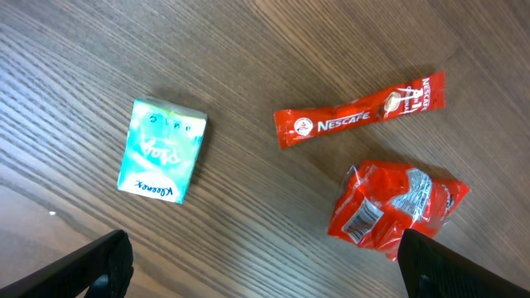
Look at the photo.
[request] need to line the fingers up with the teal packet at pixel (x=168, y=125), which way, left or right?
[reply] Left.
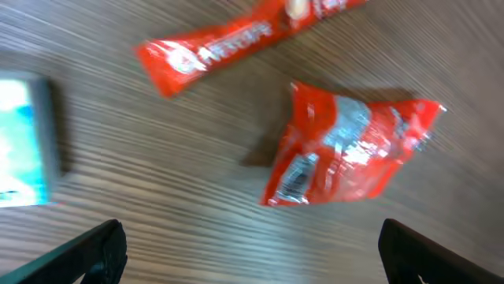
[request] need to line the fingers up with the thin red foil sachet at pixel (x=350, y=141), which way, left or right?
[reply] Right.
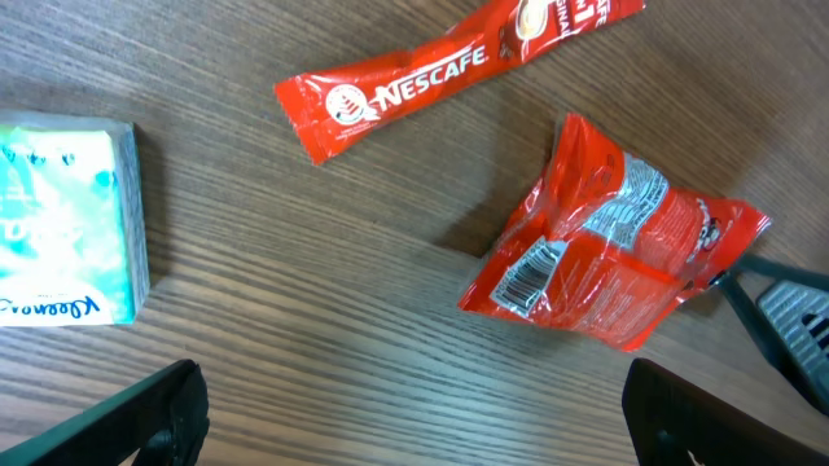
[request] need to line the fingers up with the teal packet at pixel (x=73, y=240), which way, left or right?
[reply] Left.
